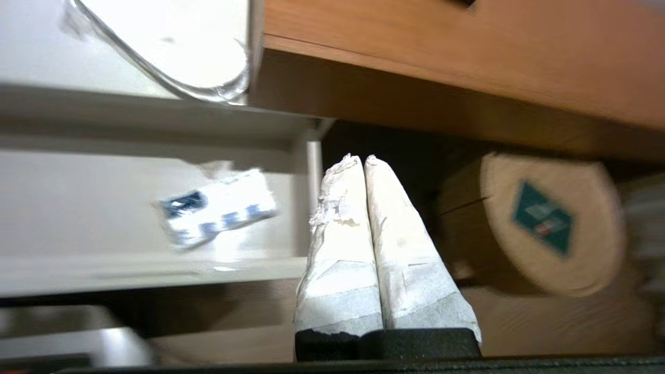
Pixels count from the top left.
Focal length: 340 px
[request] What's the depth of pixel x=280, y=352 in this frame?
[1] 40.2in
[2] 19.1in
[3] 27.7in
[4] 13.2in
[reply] [1] 40.2in
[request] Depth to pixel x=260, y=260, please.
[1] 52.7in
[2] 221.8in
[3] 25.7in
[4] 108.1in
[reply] [3] 25.7in
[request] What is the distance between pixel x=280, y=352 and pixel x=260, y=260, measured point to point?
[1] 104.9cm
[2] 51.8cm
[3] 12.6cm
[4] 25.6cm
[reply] [2] 51.8cm
